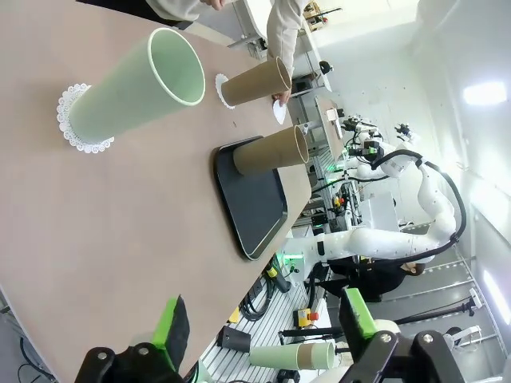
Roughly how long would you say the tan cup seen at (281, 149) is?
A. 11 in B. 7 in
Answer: B
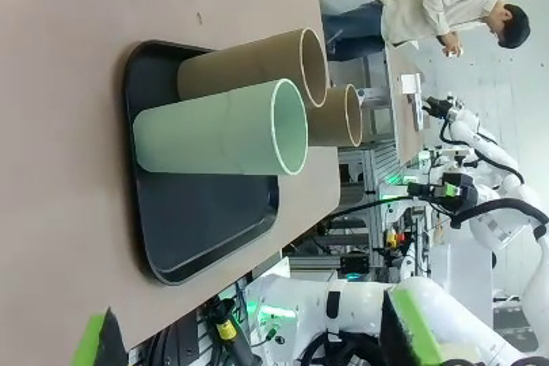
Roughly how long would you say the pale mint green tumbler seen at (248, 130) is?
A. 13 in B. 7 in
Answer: B
